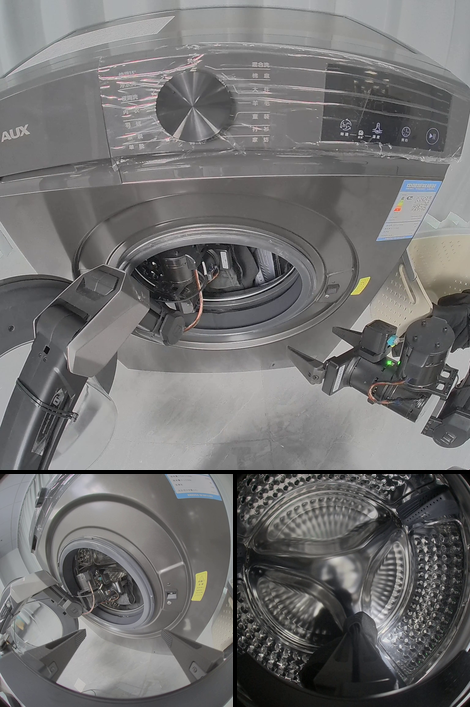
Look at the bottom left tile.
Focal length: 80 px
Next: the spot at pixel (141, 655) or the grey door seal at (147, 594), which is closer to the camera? grey door seal at (147, 594)
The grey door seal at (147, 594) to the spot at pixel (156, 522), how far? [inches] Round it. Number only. 5
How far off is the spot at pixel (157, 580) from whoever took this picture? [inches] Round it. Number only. 5
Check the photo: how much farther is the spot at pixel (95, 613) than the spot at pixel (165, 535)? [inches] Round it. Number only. 11
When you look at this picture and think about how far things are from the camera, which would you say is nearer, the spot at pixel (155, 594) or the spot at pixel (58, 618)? spot at pixel (155, 594)
